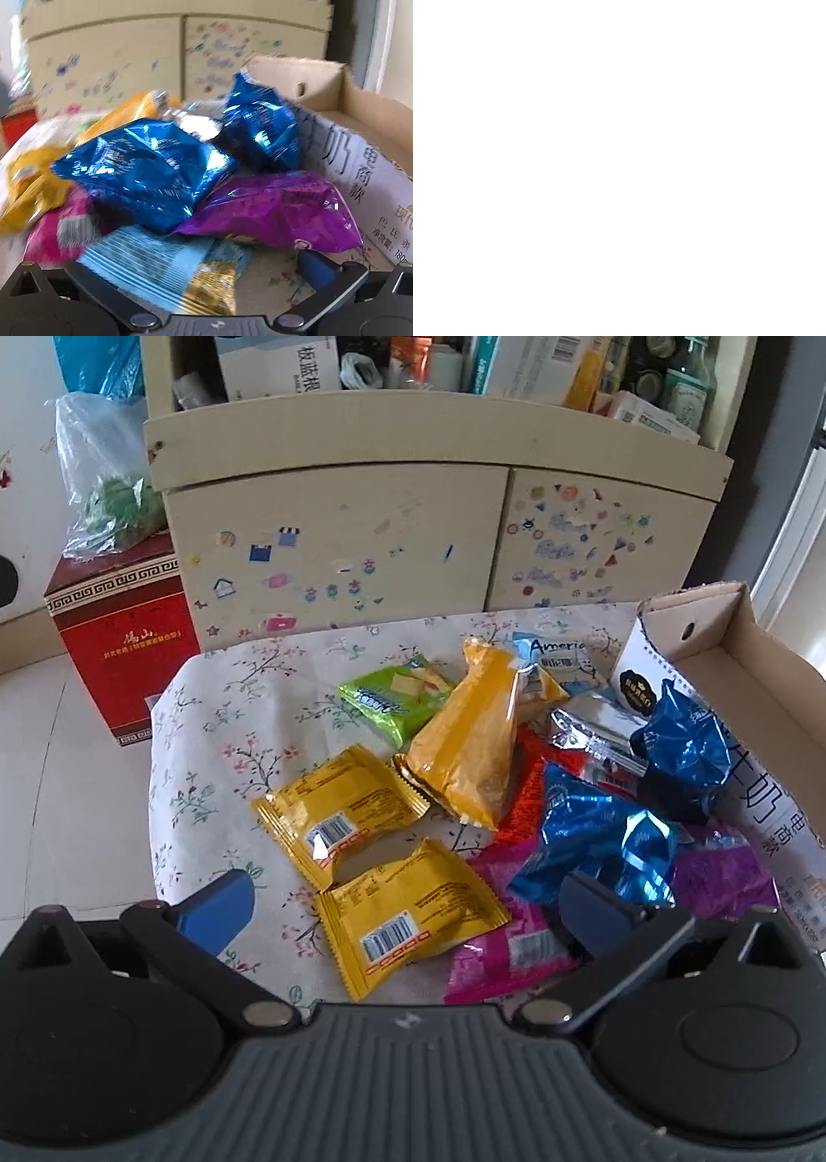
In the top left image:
ok so the spot at x=110, y=299 and the spot at x=274, y=222, which one is further away from the camera in this shot
spot at x=274, y=222
Which one is less deep in the scene, the spot at x=180, y=215 or the spot at x=70, y=98?
spot at x=180, y=215
How much is the distance from the spot at x=180, y=215 to the spot at x=104, y=171 (m)? Just the number.
0.044
i need the depth for the spot at x=308, y=16
I need it in m. Just the number.
0.360
how much farther is the spot at x=357, y=12 compared to the spot at x=104, y=171
I need it in m. Just the number.
0.258
What's the as-the-crow-flies distance from the spot at x=110, y=299 to the spot at x=308, y=16 (m)? Just the number.
0.477
